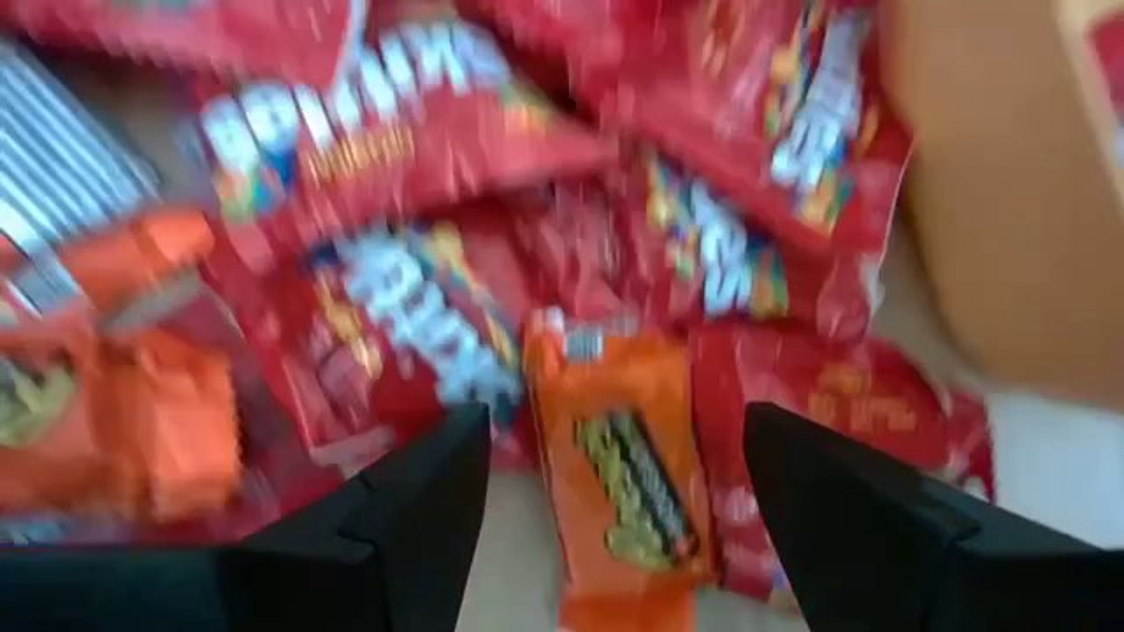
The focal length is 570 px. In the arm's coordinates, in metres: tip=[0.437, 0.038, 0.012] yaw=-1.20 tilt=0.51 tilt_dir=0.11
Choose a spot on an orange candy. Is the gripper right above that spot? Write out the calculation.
Orange candy: pixel (617, 460)
Spot straight below the gripper: (619, 416)
Error right in the picture ≈ -0.001 m
Error up in the picture ≈ -0.008 m
Picture right, in the arm's axes = (cos(yaw), sin(yaw)) = (cos(-1.20), sin(-1.20)) = (0.362, -0.932)
Picture up, in the arm's axes = (-sin(yaw), cos(yaw)) = (0.932, 0.362)
Move = error right × picture right + error up × picture up = -0.001 × (0.362, -0.932) + (-0.008) × (0.932, 0.362) = (-0.008, -0.002) m
New position = tip + move = (0.437, 0.038) + (-0.008, -0.002) = (0.429, 0.036) m
Distance to move = √((-0.008)² + (-0.002)²) = 0.008 m
Lined up (within 0.02 m)? 0.008 < 0.02, so yes
